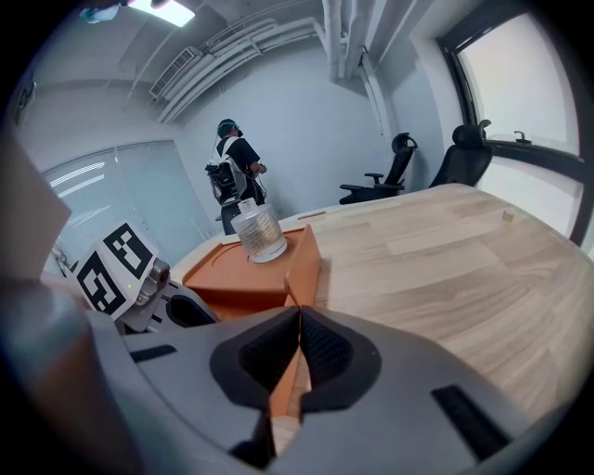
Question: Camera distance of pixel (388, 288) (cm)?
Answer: Roughly 17.2 centimeters.

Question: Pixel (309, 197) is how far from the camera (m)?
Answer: The depth is 2.002 meters.

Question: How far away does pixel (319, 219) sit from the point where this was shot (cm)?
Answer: It's 48.2 centimeters away.

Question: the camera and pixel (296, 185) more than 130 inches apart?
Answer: no

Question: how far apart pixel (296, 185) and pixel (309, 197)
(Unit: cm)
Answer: Around 25.7 centimeters, point to point.

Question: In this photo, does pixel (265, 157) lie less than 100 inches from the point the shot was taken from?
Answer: yes

